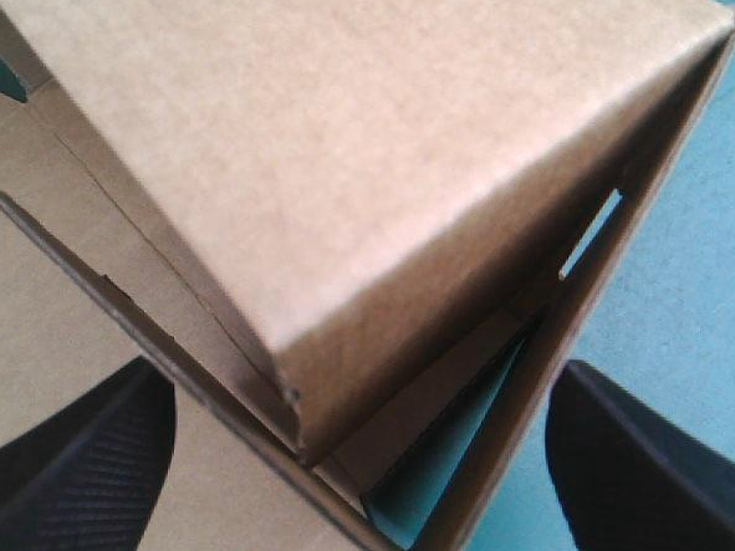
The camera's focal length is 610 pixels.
please estimate depth for point 407,413
(in metres)
Answer:
0.267 m
What distance is point 603,480 from the camera at, in metres?
Answer:
0.101 m
whats closer to the camera point 428,416 or point 97,475
Answer:
point 97,475
What depth would a depth sensor at the camera report for point 6,234, in metres?
Answer:
0.307 m
